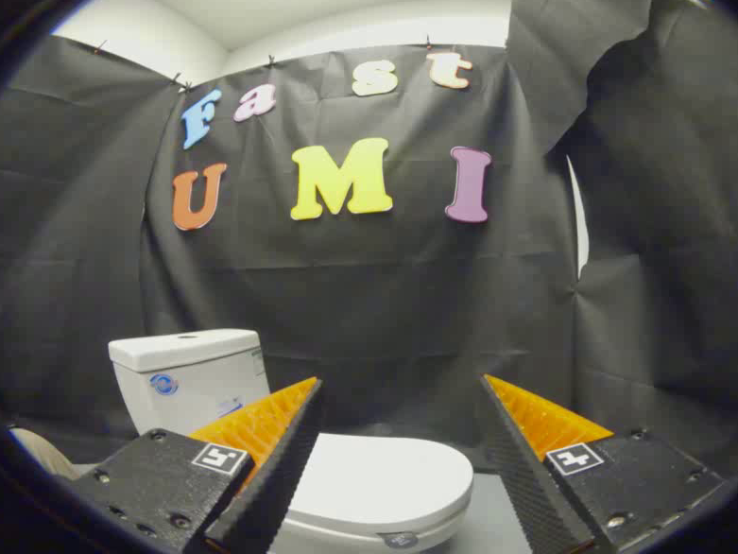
Straight-line distance, the black cloth wall at (378, 297) to the boxy white cistern at (189, 377): 30.3 in.
The scene depth at the black cloth wall at (378, 297) is 44.5 in.
Looking through the camera, the boxy white cistern at (189, 377) is about 18.9 in away.
The camera sees pixel (315, 320) at a depth of 46.7 in.
Comparing pixel (456, 302) with pixel (160, 263), the nearer to the camera is pixel (456, 302).
Straight-line distance, pixel (280, 217) to pixel (355, 347): 26.0 in.
